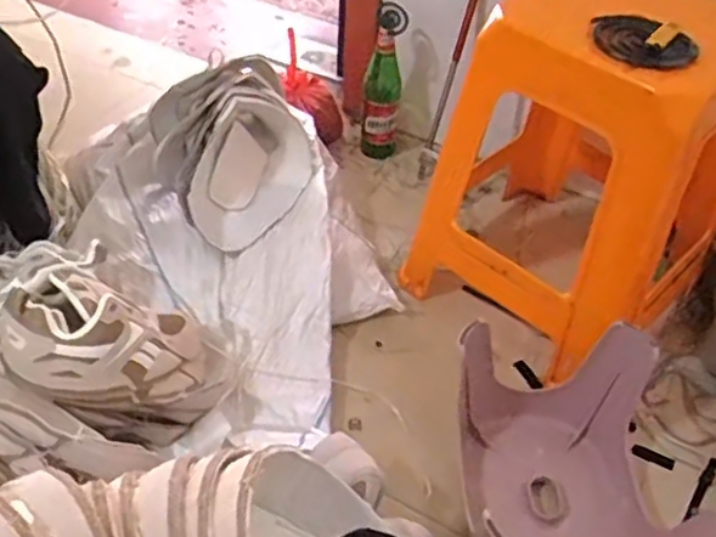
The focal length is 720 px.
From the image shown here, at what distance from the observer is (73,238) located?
113.9cm

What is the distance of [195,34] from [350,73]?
540 mm

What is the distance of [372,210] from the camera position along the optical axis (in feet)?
4.363

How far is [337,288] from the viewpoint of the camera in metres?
1.114

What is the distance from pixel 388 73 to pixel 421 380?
58.4 centimetres

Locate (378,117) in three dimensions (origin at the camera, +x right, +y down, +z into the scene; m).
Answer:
(0.040, -0.291, 1.377)

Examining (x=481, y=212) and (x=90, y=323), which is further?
(x=481, y=212)

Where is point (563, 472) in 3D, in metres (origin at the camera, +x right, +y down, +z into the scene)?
(0.275, 0.273, 0.959)

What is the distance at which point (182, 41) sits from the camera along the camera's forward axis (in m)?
1.765

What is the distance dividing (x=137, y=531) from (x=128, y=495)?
0.033m

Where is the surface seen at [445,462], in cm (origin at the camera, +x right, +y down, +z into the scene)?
(12.3, 27.3, 100.9)

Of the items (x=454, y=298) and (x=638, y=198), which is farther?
(x=454, y=298)

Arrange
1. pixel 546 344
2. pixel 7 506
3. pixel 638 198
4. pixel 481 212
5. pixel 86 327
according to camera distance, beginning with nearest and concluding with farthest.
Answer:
pixel 7 506
pixel 86 327
pixel 638 198
pixel 546 344
pixel 481 212

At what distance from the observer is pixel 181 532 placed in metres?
0.540

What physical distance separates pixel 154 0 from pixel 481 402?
1.485 m

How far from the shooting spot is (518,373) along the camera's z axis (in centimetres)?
110.2

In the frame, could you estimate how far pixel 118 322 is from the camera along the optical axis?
2.657 feet

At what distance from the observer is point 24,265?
96.6 cm

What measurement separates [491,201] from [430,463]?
2.057 feet

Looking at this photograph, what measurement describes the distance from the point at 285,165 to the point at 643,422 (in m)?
0.683

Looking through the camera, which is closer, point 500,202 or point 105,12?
point 500,202

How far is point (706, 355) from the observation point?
1.174 metres

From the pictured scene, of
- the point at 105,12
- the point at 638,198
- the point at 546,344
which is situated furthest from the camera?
the point at 105,12
